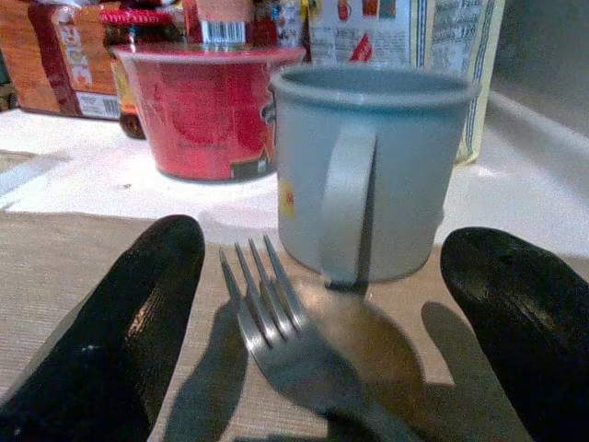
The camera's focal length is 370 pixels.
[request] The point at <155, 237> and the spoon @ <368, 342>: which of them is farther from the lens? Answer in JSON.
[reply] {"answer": "spoon @ <368, 342>"}
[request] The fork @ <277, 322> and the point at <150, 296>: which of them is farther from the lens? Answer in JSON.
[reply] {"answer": "fork @ <277, 322>"}
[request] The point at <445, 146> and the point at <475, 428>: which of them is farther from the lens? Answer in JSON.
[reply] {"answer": "point at <445, 146>"}
